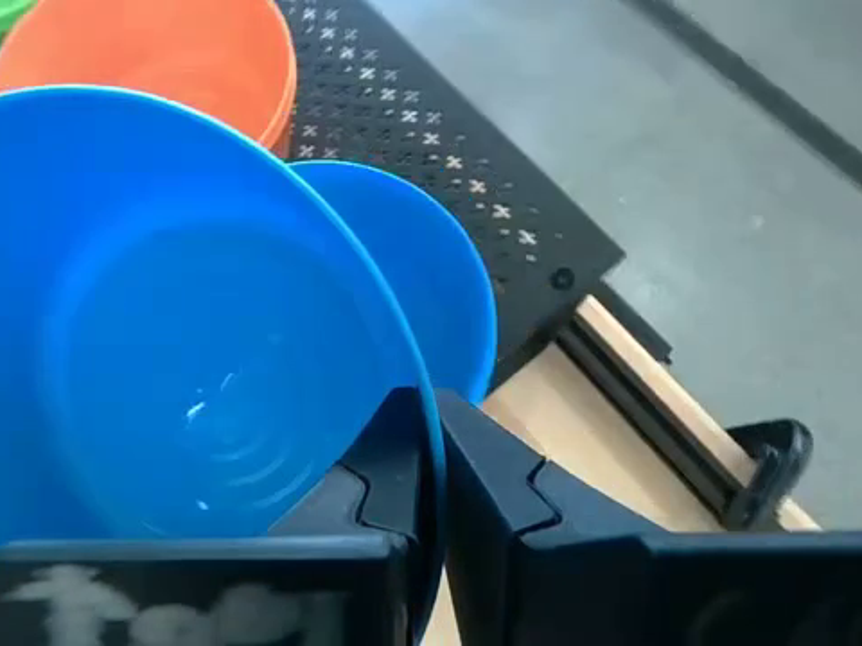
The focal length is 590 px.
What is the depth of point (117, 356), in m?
0.152
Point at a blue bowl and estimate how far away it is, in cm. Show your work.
Pixel: (412, 235)
Endpoints: (355, 164), (491, 371)
Size in the image = sqrt((491 - 355)^2 + (371 - 164)^2) = 248 px
Actual size ≈ 8.3 cm
Distance = focal length * actual size / size in the image = 590 * 8.3 / 248 = 19.7 cm
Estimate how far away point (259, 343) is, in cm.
14.6
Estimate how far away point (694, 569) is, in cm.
3.6
